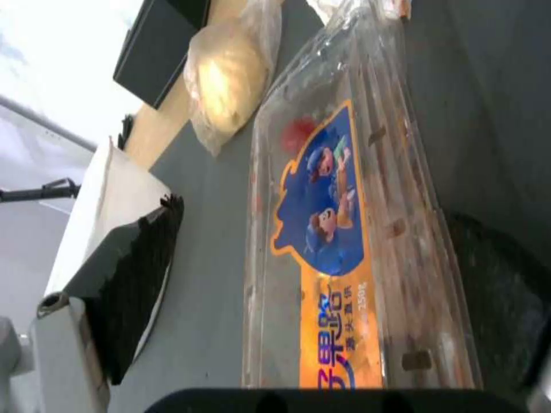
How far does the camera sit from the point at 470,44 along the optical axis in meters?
0.140

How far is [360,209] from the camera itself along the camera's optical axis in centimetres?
11.7

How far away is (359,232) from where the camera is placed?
114 mm

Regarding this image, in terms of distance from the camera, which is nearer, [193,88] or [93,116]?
[193,88]

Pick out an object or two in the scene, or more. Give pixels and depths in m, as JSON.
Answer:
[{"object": "box", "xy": [338, 241], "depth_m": 0.121}]

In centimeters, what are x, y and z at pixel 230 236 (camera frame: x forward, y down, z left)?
(25.1, 1.9, 4.1)

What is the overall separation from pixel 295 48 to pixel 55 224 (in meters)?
1.305

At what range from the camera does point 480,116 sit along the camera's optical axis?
12.8 centimetres

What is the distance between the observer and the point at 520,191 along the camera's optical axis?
0.110 meters

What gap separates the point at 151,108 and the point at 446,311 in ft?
2.343

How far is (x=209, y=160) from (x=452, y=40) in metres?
0.250

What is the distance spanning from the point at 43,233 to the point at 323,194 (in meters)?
1.363

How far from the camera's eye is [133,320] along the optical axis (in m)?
0.084

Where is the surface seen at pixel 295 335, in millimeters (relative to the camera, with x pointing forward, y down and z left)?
(121, 42, -9)

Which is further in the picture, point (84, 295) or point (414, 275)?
point (414, 275)

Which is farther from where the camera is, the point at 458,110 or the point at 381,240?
the point at 458,110

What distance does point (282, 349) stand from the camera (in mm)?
125

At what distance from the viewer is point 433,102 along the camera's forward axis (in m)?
0.146
